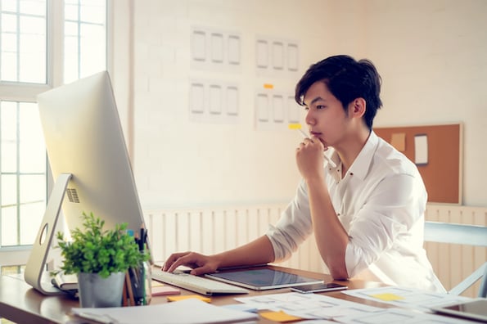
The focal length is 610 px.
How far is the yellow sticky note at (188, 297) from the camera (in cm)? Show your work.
Opposite edges: (166, 297), (211, 299)
Actual size across the line of sight ≈ 9.3 cm
Size in the image = √((211 - 166)² + (299 - 297)²) = 45 px
Depth = focal length × actual size / size in the image = 610 × 9.3 / 45 = 126.1 cm
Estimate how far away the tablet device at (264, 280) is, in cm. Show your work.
Opposite edges: (210, 278), (318, 279)
Actual size across the line of sight ≈ 27.0 cm
Size in the image = √((318 - 210)² + (279 - 278)²) = 108 px
Depth = focal length × actual size / size in the image = 610 × 27.0 / 108 = 152.5 cm
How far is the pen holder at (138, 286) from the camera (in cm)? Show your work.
Opposite edges: (143, 261), (143, 305)
Actual size across the line of sight ≈ 8.4 cm
Size in the image = 305 - 261 = 44 px
Depth = focal length × actual size / size in the image = 610 × 8.4 / 44 = 116.5 cm
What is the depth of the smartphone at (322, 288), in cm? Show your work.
Opposite edges: (291, 291), (347, 285)
Actual size across the line of sight ≈ 12.6 cm
Size in the image = √((347 - 291)² + (291 - 285)²) = 56 px
Depth = focal length × actual size / size in the image = 610 × 12.6 / 56 = 137.2 cm
